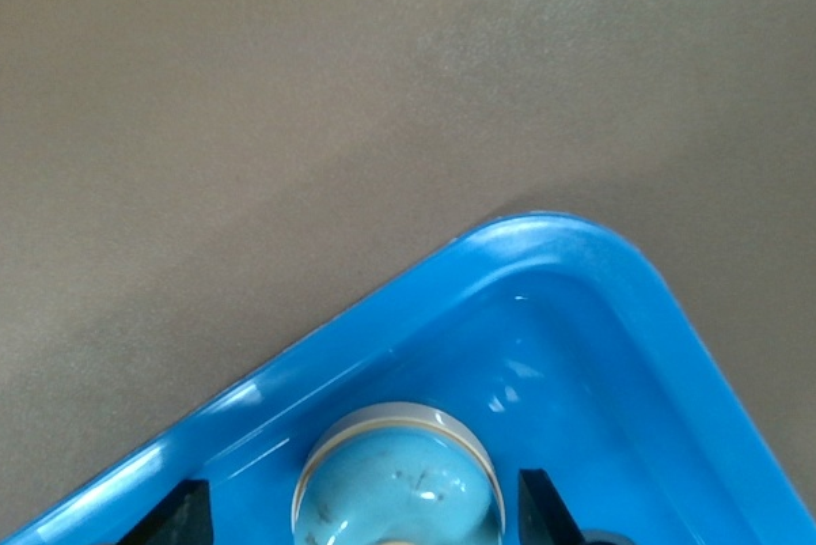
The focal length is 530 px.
Straight-line range from the fingertips to the tray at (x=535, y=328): 71 mm.
